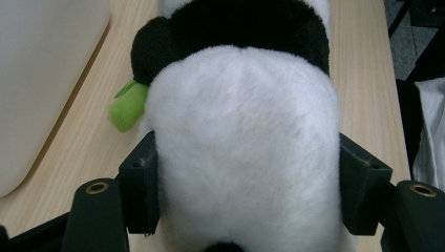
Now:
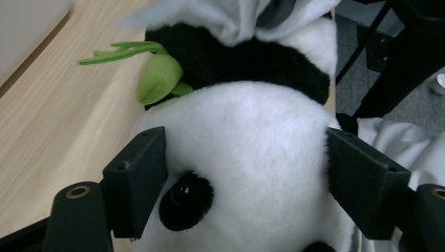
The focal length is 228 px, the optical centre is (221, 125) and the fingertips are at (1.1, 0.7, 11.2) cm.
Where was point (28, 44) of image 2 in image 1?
[82, 59]
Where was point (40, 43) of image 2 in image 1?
[90, 56]
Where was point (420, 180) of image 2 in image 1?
out of view
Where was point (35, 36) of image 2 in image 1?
[86, 50]
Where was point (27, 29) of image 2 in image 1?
[80, 46]
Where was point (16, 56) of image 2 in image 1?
[74, 72]
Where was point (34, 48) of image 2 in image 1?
[86, 62]
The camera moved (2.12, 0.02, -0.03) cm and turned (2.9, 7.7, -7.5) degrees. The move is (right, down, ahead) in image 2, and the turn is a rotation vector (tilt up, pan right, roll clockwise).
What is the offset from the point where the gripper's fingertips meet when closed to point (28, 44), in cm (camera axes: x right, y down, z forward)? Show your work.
Same point in image 1: (82, 59)
Lens distortion: small
Corrected for the turn = (82, 59) rotated by (-2.9, -7.7, 7.5) degrees = (49, 45)
Shift in x = 49 − 28 = 21 px
Pixels from centre = 49 − 221 = -172 px
Depth = (focal length × move right − pixels from centre × move ahead) ÷ shift = (228 × 2.12 − (-172) × (-0.03)) ÷ 21 = (483.36 − 5.16) ÷ 21 = 478.2 ÷ 21 = 22.8 cm
Right of the camera ≈ -19.5 cm
Down from the camera ≈ -8.2 cm
Offset = (right, down, depth) − fingertips = (-19.5, -8.2, 22.8) − (1.1, 0.7, 11.2) = (-20.6, -8.9, 11.6) cm
If I closed now, would that point be between the fingertips? no
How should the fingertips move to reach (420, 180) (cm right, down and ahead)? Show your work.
Same point in image 1: out of view, so can't triangulate
Depth ≈ 24.3 cm
Right of the camera ≈ 21.4 cm
Down from the camera ≈ 5.9 cm
Offset = (right, down, depth) − fingertips = (21.4, 5.9, 24.3) − (1.1, 0.7, 11.2) = (20.3, 5.2, 13.1) cm
If I closed now, would that point be between the fingertips? no
